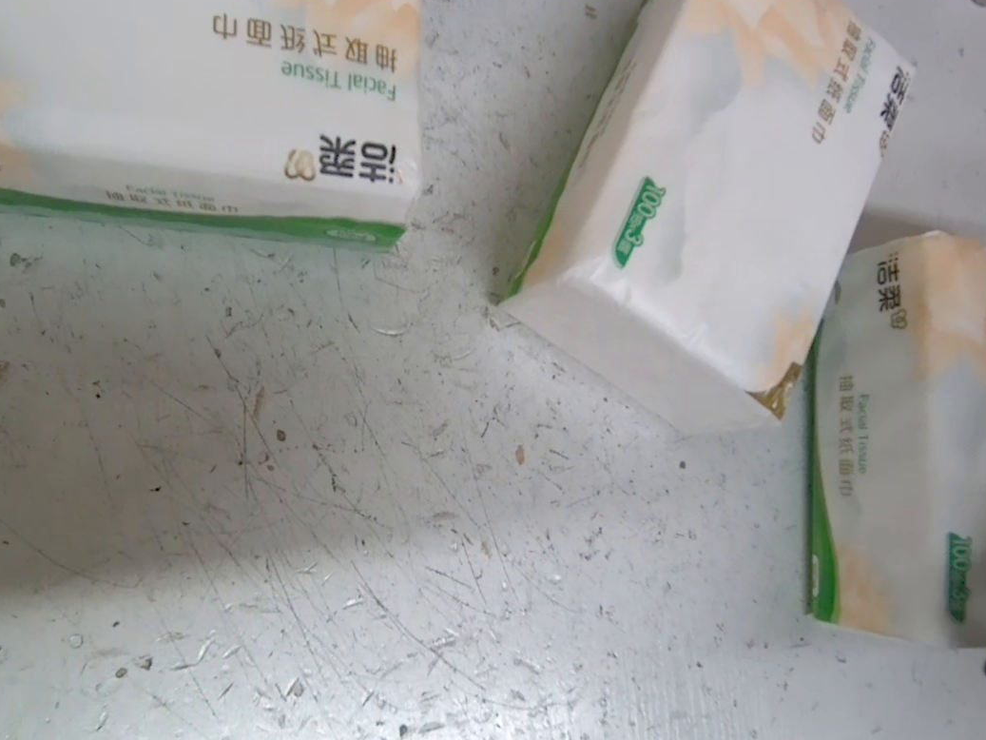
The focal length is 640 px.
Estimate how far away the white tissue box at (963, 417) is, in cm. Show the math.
Physical span ≈ 12.9 cm
Opposite edges: (963, 239), (963, 645)
Apparent span = 645 - 239 = 406 px
Depth = focal length · physical span / apparent span = 640 · 12.9 / 406 = 20.3 cm
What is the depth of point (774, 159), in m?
0.20
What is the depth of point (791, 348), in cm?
19.9
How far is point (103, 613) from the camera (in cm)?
19.2
